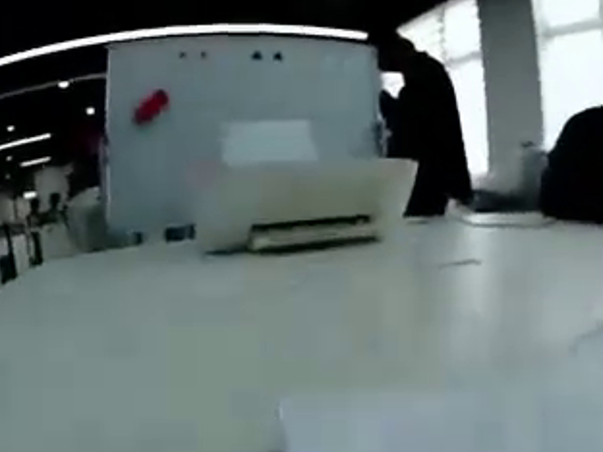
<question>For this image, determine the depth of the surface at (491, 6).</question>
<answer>2.853 m.</answer>
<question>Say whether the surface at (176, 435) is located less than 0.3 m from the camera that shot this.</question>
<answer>Yes.</answer>
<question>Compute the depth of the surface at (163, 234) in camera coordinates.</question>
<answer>1.169 m.</answer>
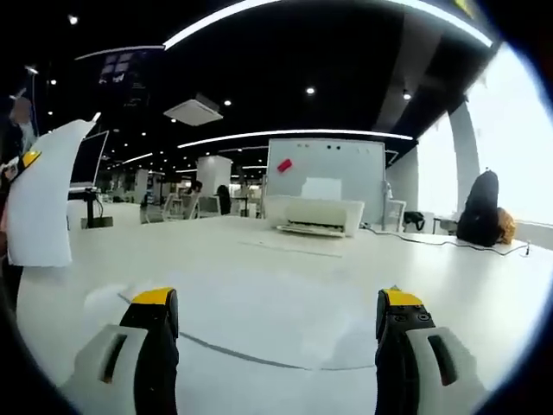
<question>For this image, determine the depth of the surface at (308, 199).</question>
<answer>0.739 m.</answer>
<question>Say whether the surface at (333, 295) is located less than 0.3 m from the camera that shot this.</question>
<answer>Yes.</answer>
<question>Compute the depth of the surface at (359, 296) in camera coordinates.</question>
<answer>0.220 m.</answer>
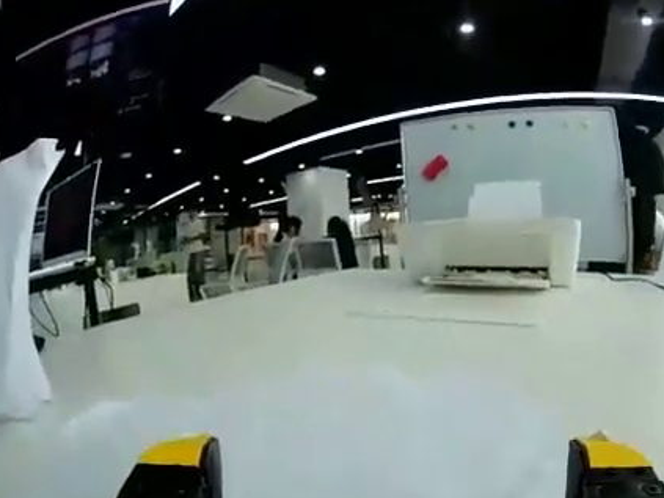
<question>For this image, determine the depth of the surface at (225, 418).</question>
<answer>0.208 m.</answer>
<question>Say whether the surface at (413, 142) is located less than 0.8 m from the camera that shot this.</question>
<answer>No.</answer>
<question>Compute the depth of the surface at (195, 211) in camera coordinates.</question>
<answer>5.386 m.</answer>
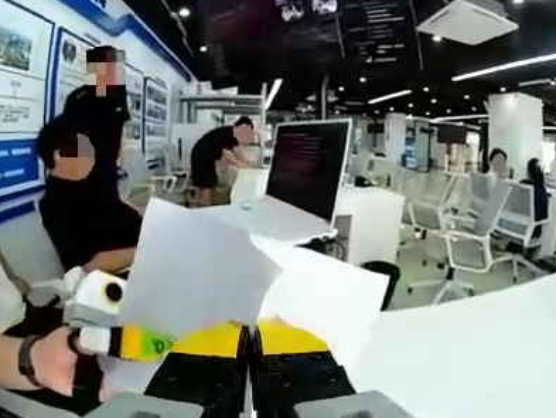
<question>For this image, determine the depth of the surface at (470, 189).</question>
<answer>2.906 m.</answer>
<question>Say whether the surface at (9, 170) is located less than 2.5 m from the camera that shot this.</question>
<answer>Yes.</answer>
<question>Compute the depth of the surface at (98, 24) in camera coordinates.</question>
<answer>1.767 m.</answer>
